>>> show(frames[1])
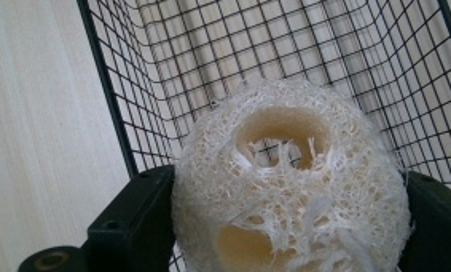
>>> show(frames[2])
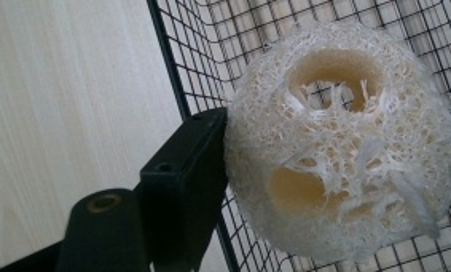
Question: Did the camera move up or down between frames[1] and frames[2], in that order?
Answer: Down.

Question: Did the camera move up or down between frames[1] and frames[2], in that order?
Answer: Down.

